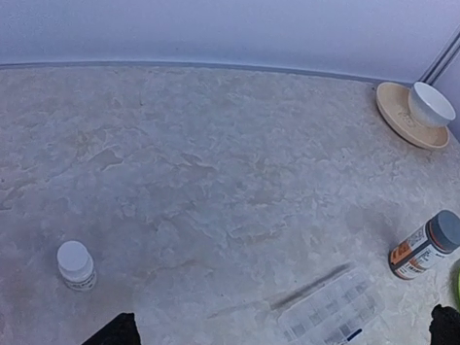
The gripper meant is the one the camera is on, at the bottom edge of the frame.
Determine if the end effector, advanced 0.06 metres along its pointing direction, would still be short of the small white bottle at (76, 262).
yes

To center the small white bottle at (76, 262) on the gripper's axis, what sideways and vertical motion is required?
left by 0.174 metres / down by 0.097 metres

